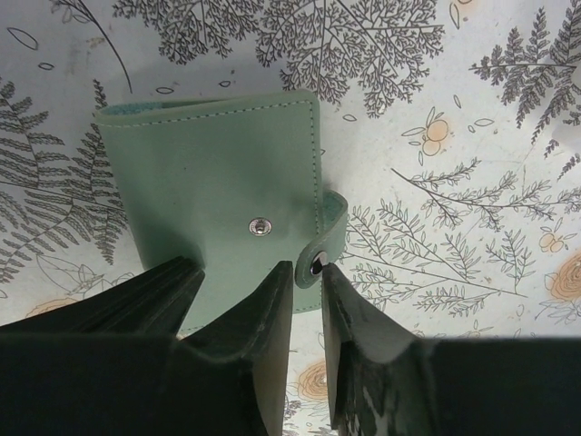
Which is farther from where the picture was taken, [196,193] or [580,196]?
[580,196]

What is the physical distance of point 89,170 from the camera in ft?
0.501

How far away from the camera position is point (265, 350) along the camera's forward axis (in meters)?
0.069

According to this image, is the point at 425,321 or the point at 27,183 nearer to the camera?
the point at 27,183

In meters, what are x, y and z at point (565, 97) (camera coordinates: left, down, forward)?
(-0.122, -0.054, 0.168)

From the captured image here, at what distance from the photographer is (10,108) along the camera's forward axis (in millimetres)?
137

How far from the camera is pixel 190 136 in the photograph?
0.431 feet

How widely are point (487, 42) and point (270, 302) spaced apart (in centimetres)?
13.3

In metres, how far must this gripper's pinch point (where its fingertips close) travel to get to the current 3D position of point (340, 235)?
0.031

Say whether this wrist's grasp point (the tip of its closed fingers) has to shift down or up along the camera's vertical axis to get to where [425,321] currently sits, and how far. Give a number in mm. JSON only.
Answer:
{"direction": "down", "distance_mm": 42}

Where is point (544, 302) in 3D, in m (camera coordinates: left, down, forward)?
(-0.162, 0.054, 0.241)

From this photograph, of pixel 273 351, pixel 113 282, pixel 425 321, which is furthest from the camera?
pixel 425 321

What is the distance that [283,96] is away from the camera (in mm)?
131

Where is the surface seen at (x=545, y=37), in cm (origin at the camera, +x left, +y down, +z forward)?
(-10.3, -7.3, 15.3)

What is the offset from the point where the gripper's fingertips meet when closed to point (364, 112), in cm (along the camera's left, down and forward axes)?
(-2.4, -6.3, 0.9)

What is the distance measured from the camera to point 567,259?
224 millimetres

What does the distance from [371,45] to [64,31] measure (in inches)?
4.09

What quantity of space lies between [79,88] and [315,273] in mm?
111

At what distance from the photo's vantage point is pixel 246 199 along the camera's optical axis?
14.9 cm

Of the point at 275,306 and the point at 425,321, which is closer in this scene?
the point at 275,306

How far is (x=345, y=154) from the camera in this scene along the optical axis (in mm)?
166

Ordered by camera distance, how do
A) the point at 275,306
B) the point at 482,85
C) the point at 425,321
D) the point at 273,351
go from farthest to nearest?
the point at 425,321 → the point at 482,85 → the point at 275,306 → the point at 273,351

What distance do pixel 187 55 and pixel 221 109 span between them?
26mm

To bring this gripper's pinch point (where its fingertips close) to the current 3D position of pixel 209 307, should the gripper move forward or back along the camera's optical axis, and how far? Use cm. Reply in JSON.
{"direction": "forward", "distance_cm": 2.9}

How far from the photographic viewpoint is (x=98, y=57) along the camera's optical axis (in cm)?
13.4

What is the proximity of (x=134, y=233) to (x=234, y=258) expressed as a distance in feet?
0.130

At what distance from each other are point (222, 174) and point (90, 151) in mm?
52
